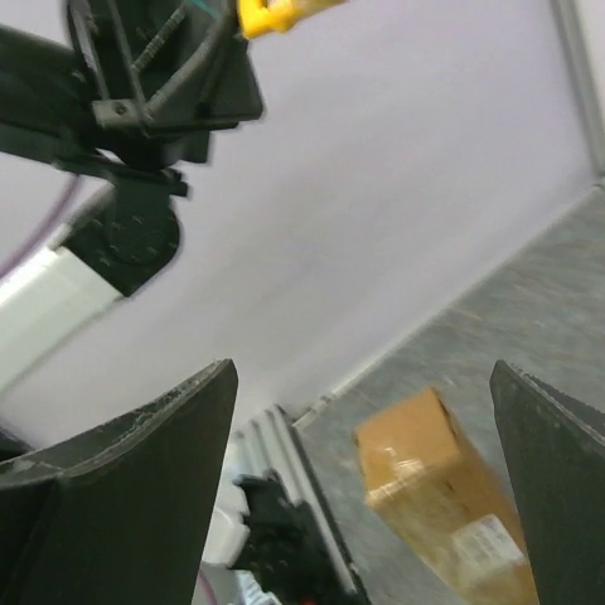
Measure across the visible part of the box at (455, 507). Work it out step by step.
Real size ≈ 7.8 cm
Edge pixels: (407, 543), (496, 479)
Size in the image = √((496 - 407)² + (543 - 479)²) = 110 px
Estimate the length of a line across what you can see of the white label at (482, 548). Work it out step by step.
Real size ≈ 4.2 cm
Edge pixels: (460, 557), (511, 537)
Size in the image = √((511 - 460)² + (557 - 537)²) = 55 px
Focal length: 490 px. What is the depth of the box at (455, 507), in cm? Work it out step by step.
Depth = focal length × real size / size in the image = 490 × 7.8 / 110 = 34.7 cm
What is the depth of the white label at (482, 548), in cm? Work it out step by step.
Depth = focal length × real size / size in the image = 490 × 4.2 / 55 = 37.4 cm
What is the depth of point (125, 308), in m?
0.676
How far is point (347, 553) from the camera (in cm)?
56.8
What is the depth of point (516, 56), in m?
0.760
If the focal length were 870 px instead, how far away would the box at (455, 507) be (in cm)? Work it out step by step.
Depth = focal length × real size / size in the image = 870 × 7.8 / 110 = 61.7 cm
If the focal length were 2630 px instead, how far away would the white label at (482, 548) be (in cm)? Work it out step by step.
Depth = focal length × real size / size in the image = 2630 × 4.2 / 55 = 200.8 cm
